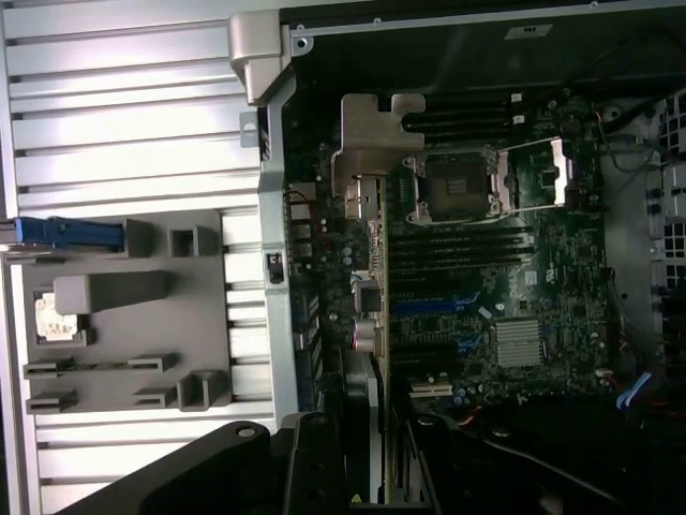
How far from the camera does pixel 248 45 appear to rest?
0.273 m

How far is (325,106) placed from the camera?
0.420 metres

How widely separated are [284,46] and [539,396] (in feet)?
1.275

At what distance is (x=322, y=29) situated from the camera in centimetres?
27.2

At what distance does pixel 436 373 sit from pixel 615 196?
0.835ft

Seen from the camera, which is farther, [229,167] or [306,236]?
[229,167]

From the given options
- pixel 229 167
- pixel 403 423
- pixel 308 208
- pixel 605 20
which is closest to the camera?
pixel 403 423

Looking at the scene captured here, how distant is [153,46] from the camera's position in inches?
17.56

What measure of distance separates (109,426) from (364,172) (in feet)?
1.494

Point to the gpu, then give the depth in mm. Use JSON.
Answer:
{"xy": [373, 353], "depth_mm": 154}

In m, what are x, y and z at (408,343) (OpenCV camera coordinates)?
(0.067, 0.081, 0.421)

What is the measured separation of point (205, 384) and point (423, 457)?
14.05 inches

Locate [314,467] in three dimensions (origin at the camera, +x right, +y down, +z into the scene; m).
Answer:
(-0.006, 0.041, 0.085)

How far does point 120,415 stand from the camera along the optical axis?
452 mm

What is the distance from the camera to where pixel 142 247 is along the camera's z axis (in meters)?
0.429

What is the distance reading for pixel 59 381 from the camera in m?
0.447

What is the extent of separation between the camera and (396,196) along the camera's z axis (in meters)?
0.418

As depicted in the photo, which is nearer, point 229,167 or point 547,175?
point 547,175
